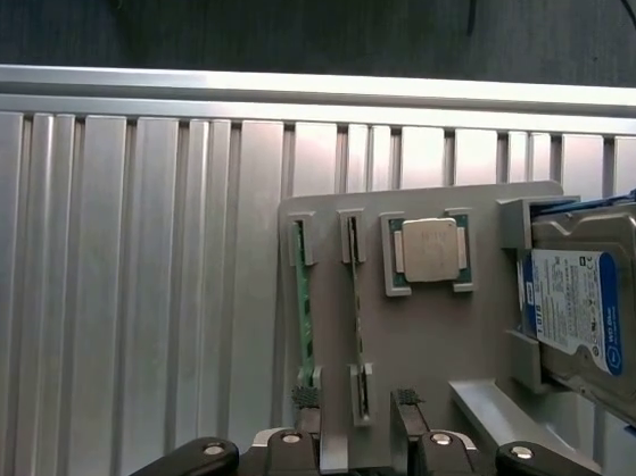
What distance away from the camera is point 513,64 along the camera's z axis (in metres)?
1.208

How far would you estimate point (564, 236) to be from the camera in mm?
243

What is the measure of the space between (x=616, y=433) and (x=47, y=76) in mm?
507

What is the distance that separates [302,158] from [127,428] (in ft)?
0.787

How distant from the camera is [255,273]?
1.101 feet

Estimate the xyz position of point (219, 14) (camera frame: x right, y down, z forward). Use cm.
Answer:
(-27.2, -61.8, 123.3)

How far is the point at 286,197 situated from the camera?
338 millimetres

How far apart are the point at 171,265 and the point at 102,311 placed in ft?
0.202

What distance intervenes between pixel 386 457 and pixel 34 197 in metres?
0.325

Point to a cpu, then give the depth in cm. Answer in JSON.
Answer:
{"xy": [429, 250], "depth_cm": 30.8}

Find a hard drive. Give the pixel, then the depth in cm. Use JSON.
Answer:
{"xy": [580, 310], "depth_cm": 23.1}

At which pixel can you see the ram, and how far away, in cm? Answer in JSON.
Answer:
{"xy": [355, 315], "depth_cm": 32.2}

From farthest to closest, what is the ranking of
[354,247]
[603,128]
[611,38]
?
[611,38]
[603,128]
[354,247]

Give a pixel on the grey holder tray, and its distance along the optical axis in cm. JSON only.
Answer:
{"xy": [427, 355], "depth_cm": 32.1}

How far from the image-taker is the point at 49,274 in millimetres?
342

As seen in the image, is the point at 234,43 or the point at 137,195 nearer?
the point at 137,195

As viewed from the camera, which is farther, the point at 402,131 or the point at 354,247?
the point at 402,131

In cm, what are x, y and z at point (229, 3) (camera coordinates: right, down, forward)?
(-24.5, -64.8, 123.4)

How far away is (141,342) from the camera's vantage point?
33.8 centimetres

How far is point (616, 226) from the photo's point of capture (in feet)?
0.651

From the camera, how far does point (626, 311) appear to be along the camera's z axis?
0.195 metres
